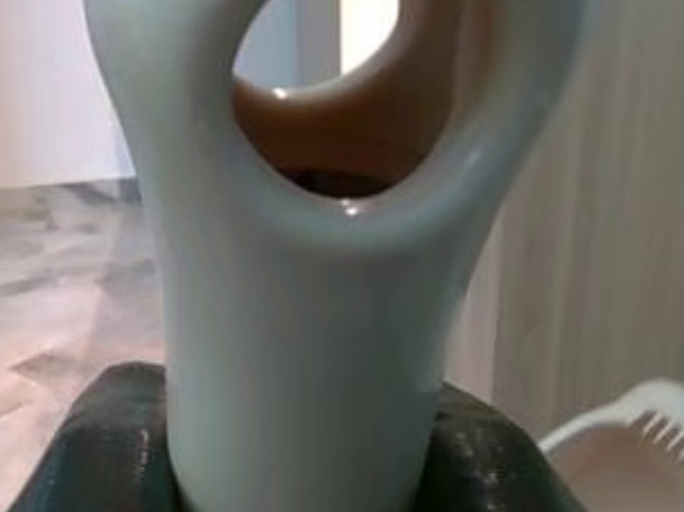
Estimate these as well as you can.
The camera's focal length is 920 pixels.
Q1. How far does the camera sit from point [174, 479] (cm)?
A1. 6.8 centimeters

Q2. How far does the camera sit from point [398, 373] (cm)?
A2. 6.4 centimeters

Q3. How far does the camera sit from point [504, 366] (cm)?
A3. 88.0 centimeters

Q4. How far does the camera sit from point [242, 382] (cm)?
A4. 6.2 centimeters

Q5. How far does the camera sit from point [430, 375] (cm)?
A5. 6.8 centimeters

